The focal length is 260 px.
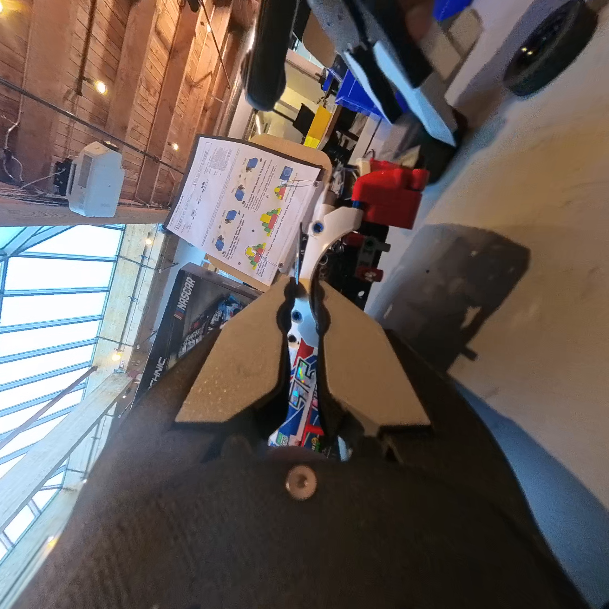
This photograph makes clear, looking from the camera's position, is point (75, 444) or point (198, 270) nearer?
point (198, 270)

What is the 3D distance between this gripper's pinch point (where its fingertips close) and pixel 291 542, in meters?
0.123

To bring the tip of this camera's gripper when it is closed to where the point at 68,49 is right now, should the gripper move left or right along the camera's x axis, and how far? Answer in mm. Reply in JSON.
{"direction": "left", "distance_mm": 2296}

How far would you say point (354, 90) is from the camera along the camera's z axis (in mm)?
591

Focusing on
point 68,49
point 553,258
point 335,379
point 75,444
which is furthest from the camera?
point 75,444

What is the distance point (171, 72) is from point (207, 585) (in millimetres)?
6520

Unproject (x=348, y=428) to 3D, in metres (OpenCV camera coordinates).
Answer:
(0.012, 0.033, 0.069)

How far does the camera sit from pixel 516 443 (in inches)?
4.16

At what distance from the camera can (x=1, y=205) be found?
2114mm

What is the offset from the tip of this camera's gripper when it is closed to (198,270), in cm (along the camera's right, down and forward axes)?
(-22.2, -5.7, 38.4)

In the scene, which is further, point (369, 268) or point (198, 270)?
point (198, 270)

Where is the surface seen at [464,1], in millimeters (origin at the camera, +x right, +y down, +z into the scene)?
(205, -388, 327)

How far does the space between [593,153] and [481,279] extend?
0.236 feet

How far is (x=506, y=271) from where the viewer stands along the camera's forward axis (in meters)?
0.139

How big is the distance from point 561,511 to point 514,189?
0.524 ft

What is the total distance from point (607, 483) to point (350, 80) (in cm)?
76.7

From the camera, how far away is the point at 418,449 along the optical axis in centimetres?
5.9

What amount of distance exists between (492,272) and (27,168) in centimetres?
411.2

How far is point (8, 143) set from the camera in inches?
98.36

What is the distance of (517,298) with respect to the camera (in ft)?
0.420

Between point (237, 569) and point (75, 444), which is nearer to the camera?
point (237, 569)

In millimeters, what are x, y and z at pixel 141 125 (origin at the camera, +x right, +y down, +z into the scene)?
(-2811, -3102, 4418)

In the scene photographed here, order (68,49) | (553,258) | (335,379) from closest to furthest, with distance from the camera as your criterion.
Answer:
(335,379) → (553,258) → (68,49)

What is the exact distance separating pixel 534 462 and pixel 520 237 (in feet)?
0.358

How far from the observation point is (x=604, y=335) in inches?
3.65

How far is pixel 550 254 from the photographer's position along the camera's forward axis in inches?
4.78

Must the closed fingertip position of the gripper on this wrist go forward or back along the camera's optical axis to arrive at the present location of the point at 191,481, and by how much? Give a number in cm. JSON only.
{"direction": "back", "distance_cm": 10.2}
